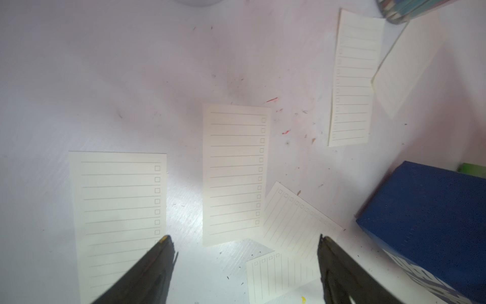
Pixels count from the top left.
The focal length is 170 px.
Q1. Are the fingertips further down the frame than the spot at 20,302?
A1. No.

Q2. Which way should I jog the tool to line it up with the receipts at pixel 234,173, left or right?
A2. Left.

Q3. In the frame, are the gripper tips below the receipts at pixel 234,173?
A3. Yes.

